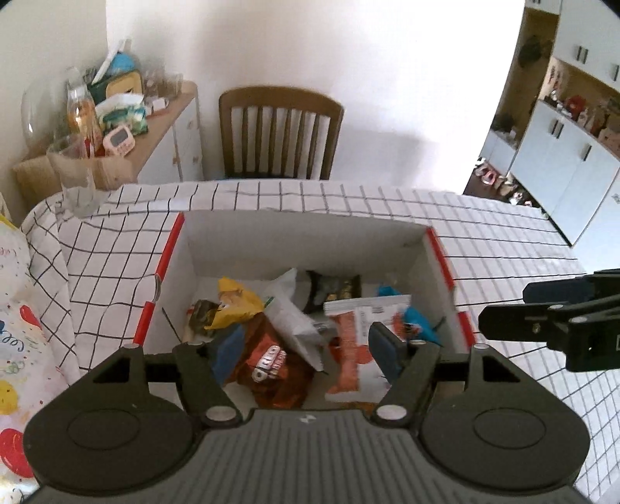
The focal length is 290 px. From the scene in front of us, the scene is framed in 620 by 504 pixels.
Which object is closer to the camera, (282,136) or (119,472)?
(119,472)

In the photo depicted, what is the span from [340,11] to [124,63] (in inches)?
28.17

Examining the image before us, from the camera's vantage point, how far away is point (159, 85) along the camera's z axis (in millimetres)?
726

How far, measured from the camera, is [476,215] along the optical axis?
50.7 cm

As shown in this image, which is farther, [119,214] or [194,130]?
[194,130]

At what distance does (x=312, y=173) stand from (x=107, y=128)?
0.735 metres

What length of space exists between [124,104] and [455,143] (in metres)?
1.252

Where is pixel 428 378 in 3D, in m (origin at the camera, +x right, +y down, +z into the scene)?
(0.035, 0.034, 0.073)

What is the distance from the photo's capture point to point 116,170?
43.0cm

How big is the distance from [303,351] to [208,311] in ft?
0.359

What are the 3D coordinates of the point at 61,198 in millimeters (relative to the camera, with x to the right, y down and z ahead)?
(-431, -106, 364)

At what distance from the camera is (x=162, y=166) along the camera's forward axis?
605 mm

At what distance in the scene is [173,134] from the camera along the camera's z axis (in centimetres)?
66.3

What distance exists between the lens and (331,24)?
28.52 inches

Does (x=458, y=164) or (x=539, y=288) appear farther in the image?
(x=458, y=164)

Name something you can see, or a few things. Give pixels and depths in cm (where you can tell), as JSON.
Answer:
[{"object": "glass", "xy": [73, 174]}, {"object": "cluttered sideboard", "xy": [155, 116], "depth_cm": 65.2}, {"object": "wooden chair", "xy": [279, 135], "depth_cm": 99.3}]

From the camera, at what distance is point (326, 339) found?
246 mm

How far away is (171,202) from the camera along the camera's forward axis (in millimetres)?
426
